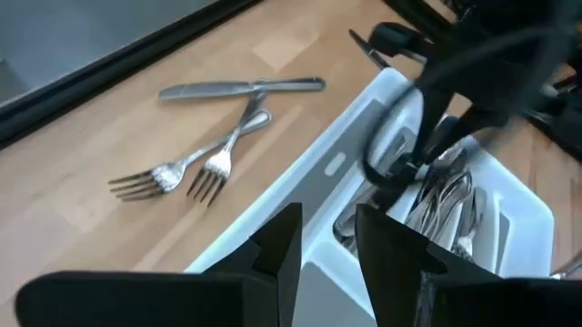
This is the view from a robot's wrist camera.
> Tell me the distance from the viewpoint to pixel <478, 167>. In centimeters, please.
42 cm
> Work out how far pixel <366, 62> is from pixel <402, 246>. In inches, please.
18 in
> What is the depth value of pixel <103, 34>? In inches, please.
52 in
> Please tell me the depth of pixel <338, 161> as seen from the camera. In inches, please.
14 in
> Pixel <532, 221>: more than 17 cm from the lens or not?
yes
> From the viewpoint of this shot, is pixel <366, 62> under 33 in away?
yes
